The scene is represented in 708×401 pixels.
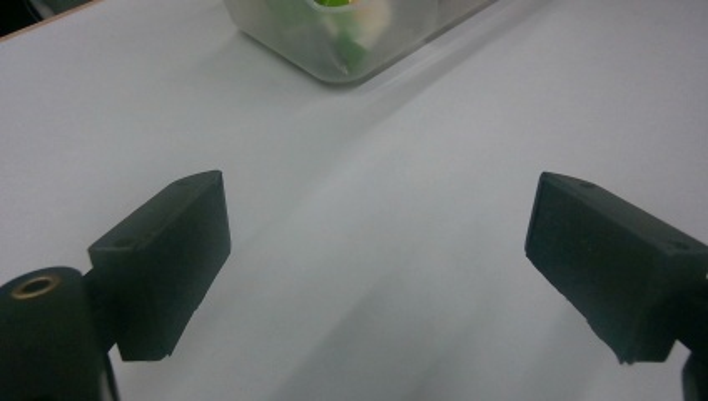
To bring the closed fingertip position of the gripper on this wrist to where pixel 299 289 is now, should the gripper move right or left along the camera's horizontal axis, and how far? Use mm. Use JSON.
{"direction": "left", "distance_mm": 26}

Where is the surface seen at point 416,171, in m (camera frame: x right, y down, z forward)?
(0.030, -0.014, 0.176)

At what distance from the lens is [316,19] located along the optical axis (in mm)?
189

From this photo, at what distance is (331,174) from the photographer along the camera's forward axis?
17.8cm

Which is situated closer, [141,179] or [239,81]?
[141,179]

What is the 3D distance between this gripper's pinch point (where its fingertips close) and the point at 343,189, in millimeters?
65

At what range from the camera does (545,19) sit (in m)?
0.252

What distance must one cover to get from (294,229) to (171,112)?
124 millimetres

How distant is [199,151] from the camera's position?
0.646ft

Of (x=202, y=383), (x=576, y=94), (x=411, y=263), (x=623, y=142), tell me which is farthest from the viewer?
(x=576, y=94)

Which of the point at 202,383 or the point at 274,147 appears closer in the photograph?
the point at 202,383

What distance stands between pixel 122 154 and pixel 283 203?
103 millimetres

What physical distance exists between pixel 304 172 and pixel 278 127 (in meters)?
0.040

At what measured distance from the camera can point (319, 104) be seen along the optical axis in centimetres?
21.3

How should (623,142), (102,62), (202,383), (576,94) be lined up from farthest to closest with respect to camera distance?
1. (102,62)
2. (576,94)
3. (623,142)
4. (202,383)

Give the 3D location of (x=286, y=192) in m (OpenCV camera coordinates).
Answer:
(-0.032, -0.004, 0.174)

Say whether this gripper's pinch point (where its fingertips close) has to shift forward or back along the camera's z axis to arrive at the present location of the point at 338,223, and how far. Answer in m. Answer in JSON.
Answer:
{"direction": "forward", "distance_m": 0.053}

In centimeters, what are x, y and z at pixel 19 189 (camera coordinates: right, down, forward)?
(-17.6, -0.6, 18.9)

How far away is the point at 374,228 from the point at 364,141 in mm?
55

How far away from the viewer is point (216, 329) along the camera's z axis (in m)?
0.135

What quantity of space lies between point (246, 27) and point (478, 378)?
0.254 metres

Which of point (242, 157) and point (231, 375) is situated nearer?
point (231, 375)

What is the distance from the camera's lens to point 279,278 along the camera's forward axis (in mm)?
146

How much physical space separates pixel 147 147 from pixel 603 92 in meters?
0.256

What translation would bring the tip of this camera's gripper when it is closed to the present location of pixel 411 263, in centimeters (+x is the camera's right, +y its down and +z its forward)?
(1.8, 3.0, 3.8)

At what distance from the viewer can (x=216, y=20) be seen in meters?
0.291

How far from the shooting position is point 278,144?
7.67 inches
